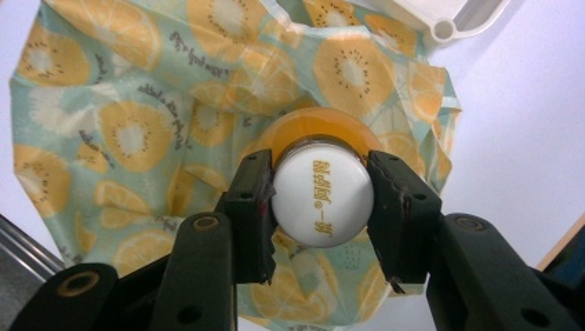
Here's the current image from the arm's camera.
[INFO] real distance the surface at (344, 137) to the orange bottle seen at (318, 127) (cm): 1.1
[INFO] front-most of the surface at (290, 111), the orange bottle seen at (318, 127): orange bottle seen at (318, 127)
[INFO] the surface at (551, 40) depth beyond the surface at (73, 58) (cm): 6.2
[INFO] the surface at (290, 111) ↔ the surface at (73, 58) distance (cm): 12.7
